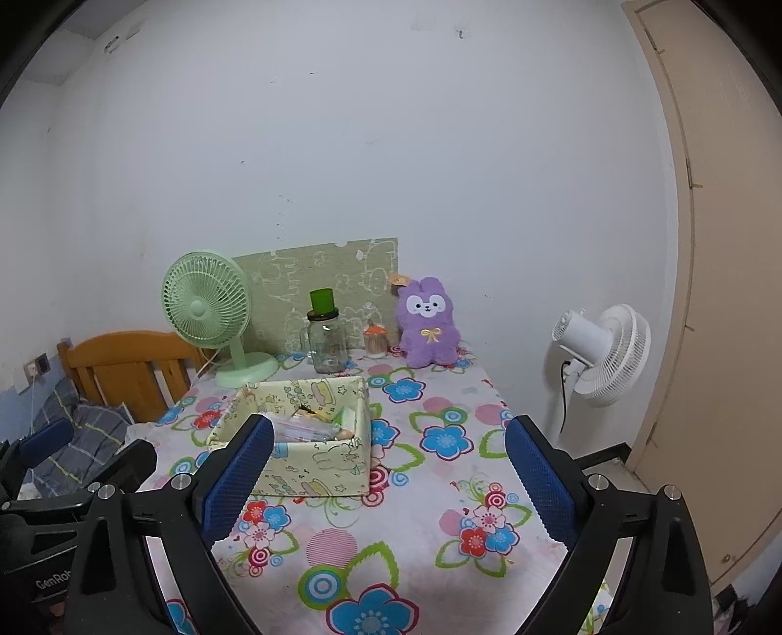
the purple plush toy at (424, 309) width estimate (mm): 124
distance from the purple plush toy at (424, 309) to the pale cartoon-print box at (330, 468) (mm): 447
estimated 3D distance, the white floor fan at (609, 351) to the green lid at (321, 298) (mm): 717
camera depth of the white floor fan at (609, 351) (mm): 615
